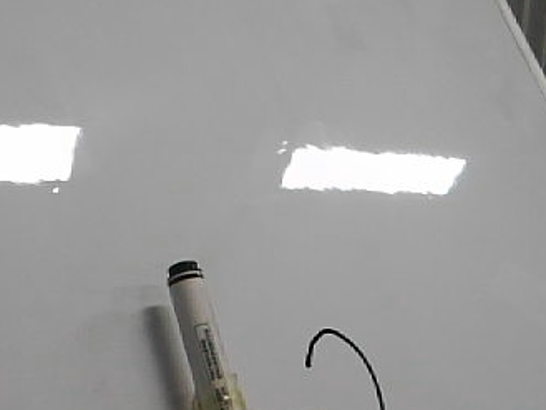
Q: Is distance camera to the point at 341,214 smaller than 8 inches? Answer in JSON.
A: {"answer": false}
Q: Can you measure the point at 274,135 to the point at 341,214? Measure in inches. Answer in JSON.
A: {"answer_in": 2.2}
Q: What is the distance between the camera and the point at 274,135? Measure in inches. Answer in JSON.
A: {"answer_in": 17.5}
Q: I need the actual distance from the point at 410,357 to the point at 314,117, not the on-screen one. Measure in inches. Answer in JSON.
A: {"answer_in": 5.8}
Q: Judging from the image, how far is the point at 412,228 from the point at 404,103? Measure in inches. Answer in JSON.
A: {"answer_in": 4.0}
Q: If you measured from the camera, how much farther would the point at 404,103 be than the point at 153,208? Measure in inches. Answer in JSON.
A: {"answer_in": 7.4}
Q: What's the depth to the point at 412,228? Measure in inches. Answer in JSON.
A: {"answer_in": 19.3}
